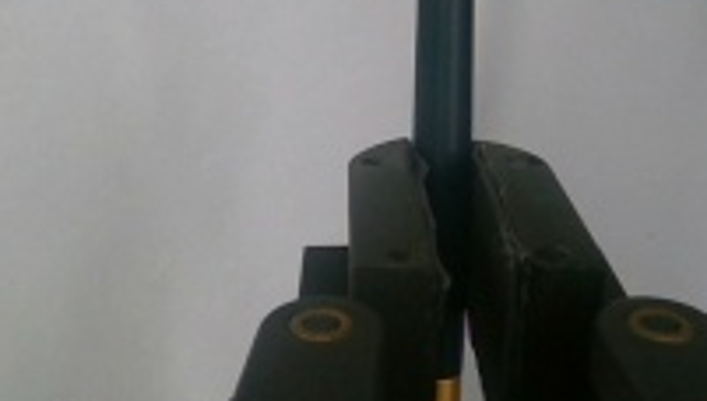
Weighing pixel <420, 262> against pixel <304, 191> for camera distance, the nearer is pixel <420, 262>.
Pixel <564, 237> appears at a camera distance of 0.08 metres.
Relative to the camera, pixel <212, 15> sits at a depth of 0.19 metres.
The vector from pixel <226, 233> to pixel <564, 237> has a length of 0.12 metres.
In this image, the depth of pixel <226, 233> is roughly 0.18 metres.
